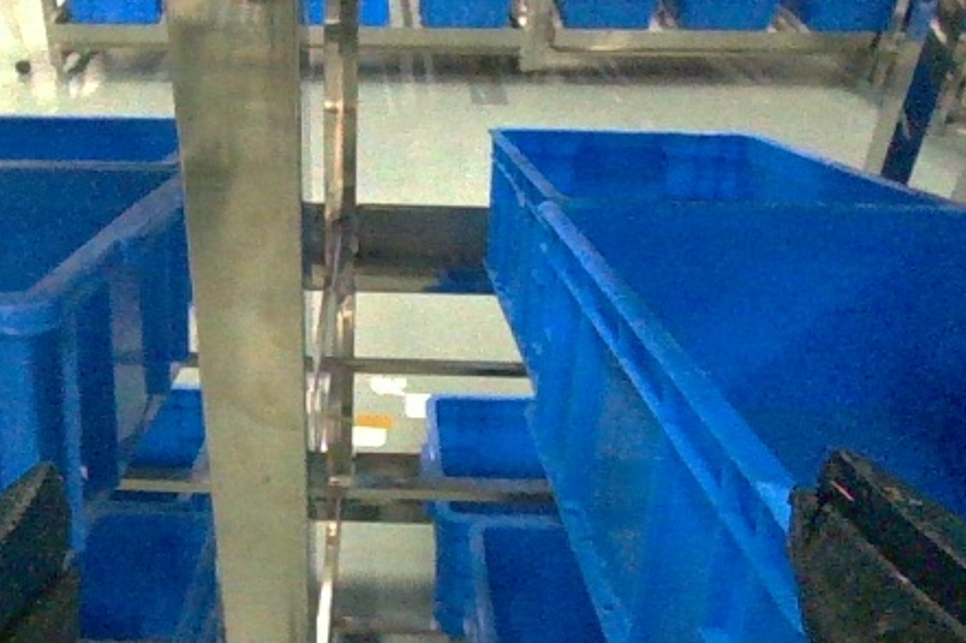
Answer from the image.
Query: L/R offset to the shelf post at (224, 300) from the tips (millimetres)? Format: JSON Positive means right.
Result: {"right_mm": -55}
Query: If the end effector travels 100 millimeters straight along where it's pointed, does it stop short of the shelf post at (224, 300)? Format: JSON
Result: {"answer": true}
